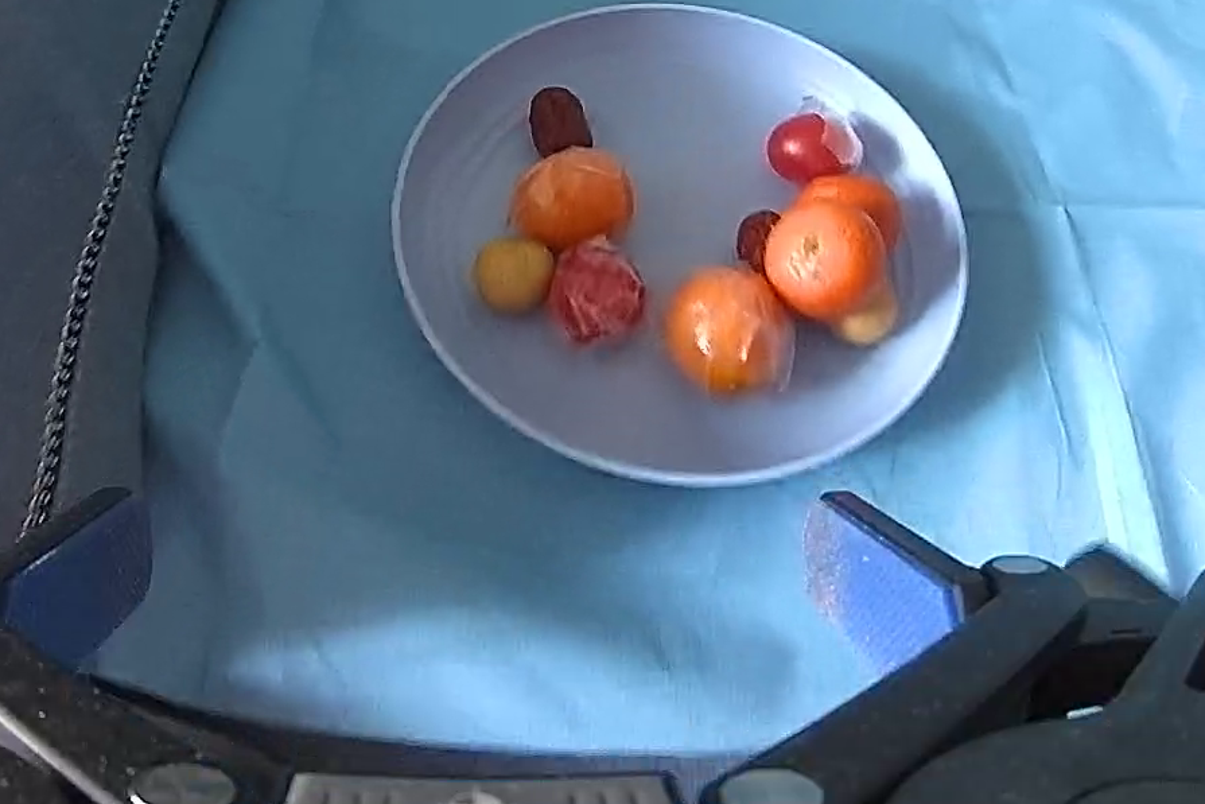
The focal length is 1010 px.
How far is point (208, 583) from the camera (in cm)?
28.1
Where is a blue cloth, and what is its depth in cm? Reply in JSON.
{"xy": [1116, 59], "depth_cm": 39.8}
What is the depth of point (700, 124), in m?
0.37
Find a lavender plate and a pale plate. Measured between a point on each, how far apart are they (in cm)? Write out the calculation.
Lavender plate: at (685, 435), depth ≈ 29.9 cm
Pale plate: at (457, 329), depth ≈ 31.4 cm
Offset in the image plane ≈ 7.7 cm
Depth offset = 31.4 − 29.9 = 1.5 cm
Straight-line distance = √(offset in the image plane² + depth offset²) = √(7.7² + 1.5²) = 7.8 cm
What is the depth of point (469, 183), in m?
0.35
